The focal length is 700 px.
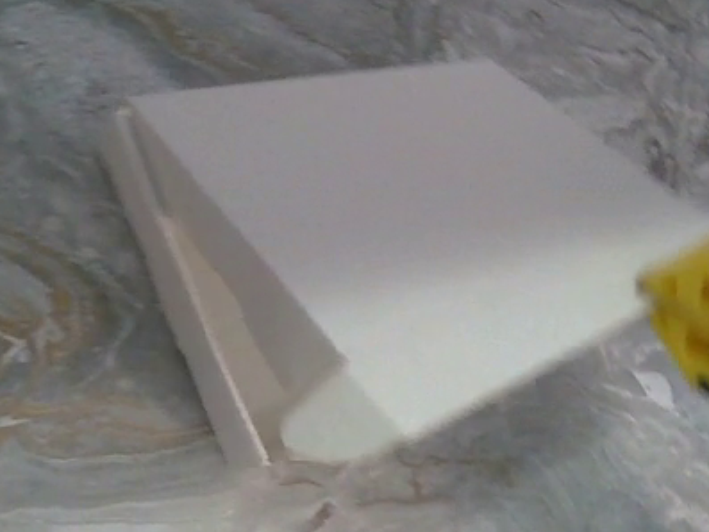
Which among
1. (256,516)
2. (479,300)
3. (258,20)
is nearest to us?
(479,300)

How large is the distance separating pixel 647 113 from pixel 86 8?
0.37 meters

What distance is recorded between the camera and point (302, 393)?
0.17 meters

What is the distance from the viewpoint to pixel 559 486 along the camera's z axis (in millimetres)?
337

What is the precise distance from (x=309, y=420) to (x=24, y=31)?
188 mm

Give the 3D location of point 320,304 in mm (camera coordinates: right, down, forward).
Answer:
(-9, 10, 179)

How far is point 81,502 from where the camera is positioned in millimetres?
220

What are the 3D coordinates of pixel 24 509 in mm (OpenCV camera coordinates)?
(-103, 76, 211)

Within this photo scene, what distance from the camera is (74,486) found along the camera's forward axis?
0.22 meters

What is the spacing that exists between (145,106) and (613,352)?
0.28 metres

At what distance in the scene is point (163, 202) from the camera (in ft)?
0.75

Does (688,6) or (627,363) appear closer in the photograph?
(627,363)

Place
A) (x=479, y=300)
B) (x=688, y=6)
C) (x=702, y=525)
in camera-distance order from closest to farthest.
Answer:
(x=479, y=300) → (x=702, y=525) → (x=688, y=6)

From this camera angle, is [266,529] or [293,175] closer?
[293,175]

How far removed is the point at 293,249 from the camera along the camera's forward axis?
193 millimetres

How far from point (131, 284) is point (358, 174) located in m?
0.09

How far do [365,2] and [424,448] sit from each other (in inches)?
8.79

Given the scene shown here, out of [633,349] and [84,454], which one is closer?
[84,454]

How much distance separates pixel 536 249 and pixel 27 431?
174 mm

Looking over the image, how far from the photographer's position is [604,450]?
1.188 ft

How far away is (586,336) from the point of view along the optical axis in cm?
20.2

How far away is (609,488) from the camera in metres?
0.36

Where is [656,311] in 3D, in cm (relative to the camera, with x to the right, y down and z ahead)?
(9.8, 1.5, 22.7)
